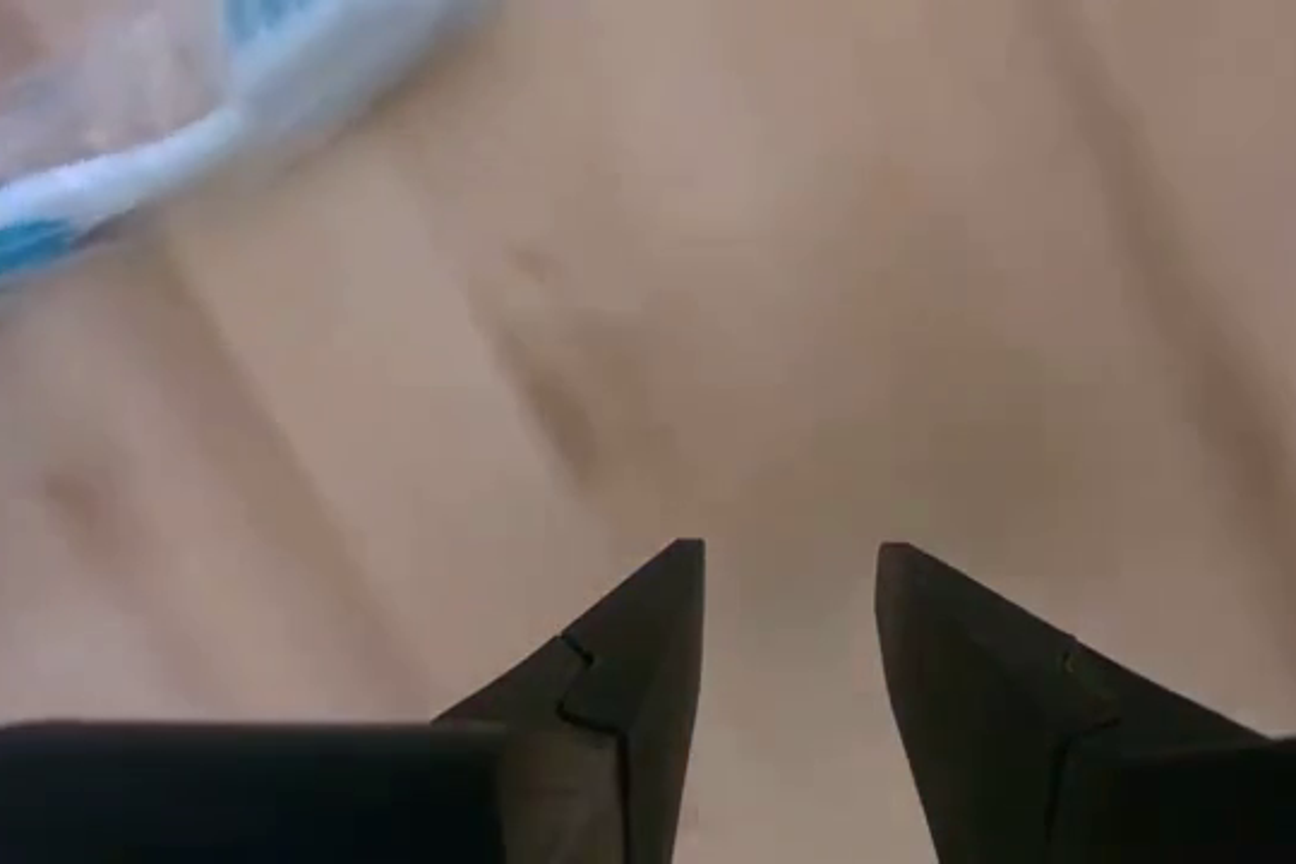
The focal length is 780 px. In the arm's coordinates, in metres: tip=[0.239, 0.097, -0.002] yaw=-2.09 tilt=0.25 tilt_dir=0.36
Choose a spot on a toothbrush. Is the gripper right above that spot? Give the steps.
Toothbrush: at (186, 121)
Where the gripper would land: (813, 539)
Gap right in the image ≈ -0.103 m
Gap up in the image ≈ 0.065 m
Image right, in the arm's axes = (cos(yaw), sin(yaw)) = (cos(-2.09), sin(-2.09)) = (-0.496, -0.868)
Image up, in the arm's axes = (-sin(yaw), cos(yaw)) = (0.868, -0.496)
Move = gap right × image right + gap up × image up = -0.103 × (-0.496, -0.868) + 0.065 × (0.868, -0.496) = (0.108, 0.057) m
New position = tip + move = (0.239, 0.097) + (0.108, 0.057) = (0.347, 0.154) m
Distance to move = √(0.108² + 0.057²) = 0.122 m
Lined up (within 0.02 m)? 0.122 ≥ 0.02, so no
